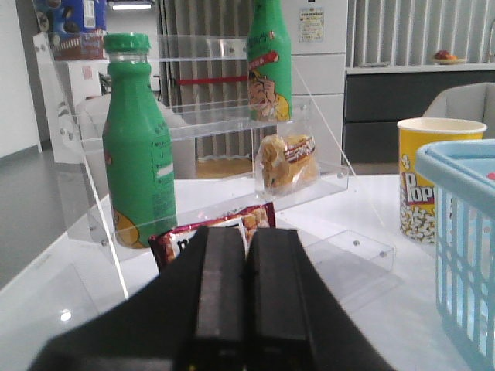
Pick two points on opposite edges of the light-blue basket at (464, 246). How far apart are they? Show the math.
Physical size ≈ 20.7 cm
Edge pixels: (455, 141), (455, 345)
Apparent size = 345 - 141 = 204 px
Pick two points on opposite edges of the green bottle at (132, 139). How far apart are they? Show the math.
Physical size ≈ 6.3 cm
Edge pixels: (103, 143), (170, 135)
Apparent size = √((170 - 103)² + (143 - 135)²) = 67 px
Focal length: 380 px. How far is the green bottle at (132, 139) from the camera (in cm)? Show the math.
Distance from the camera = focal length × physical size / apparent size = 380 × 6.3 / 67 = 35.7 cm
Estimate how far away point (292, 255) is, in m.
0.099
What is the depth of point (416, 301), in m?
0.452
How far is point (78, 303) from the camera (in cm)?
46.8
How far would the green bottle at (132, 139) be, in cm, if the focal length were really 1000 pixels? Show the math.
Distance from the camera = focal length × physical size / apparent size = 1000 × 6.3 / 67 = 94.0 cm
